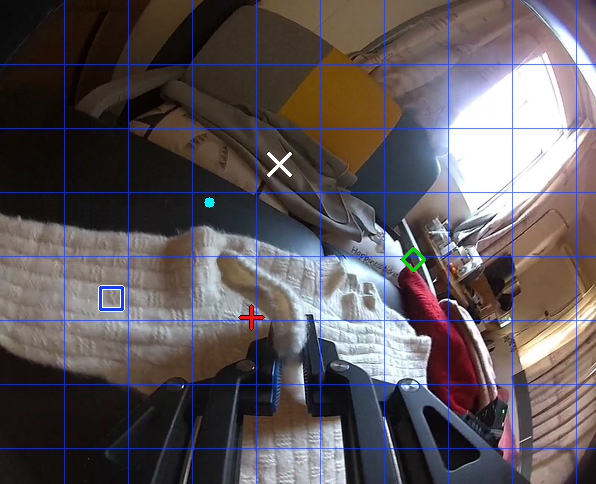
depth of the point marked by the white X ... 58 cm
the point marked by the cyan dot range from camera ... 28 cm
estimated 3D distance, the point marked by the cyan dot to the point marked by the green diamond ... 88 cm
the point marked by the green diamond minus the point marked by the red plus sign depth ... 71 cm
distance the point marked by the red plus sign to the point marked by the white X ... 50 cm
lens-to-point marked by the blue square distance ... 13 cm
